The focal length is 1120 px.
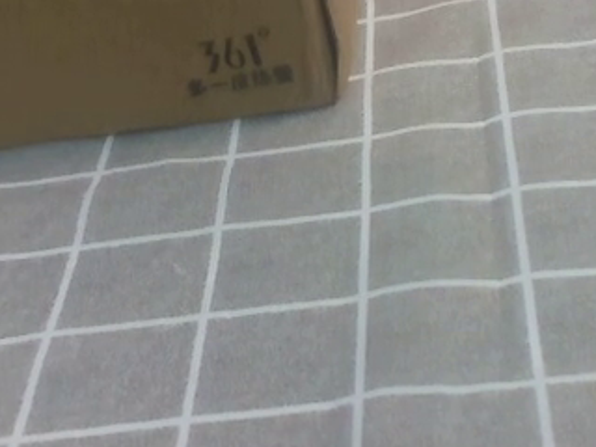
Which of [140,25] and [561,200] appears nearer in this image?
[561,200]

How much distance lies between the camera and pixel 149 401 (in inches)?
12.35

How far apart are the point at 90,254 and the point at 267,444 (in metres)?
0.107

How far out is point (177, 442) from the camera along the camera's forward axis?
30.0 cm

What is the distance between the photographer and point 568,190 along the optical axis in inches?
13.49

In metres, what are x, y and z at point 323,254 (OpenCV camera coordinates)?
(0.008, 0.009, 0.344)

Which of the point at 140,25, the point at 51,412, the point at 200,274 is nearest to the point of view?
the point at 51,412

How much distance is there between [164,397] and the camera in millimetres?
314

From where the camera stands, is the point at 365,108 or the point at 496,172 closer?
the point at 496,172

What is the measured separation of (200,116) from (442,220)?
10.9 centimetres

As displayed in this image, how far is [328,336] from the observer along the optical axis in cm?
31.7

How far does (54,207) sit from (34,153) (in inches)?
1.46

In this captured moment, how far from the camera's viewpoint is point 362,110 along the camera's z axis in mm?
398

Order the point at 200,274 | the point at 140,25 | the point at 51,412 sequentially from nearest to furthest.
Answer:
the point at 51,412 → the point at 200,274 → the point at 140,25

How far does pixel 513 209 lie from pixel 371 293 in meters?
0.053

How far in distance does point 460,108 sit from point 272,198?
0.074 metres

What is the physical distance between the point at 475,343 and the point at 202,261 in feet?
0.315

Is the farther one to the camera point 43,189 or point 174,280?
point 43,189

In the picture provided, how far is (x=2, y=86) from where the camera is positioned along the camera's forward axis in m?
0.405

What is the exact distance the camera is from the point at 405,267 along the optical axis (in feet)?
1.089

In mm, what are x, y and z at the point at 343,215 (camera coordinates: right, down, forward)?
(15, -3, 357)

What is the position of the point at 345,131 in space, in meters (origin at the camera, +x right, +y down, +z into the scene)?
(0.017, -0.032, 0.391)

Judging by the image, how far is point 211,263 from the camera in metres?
0.352
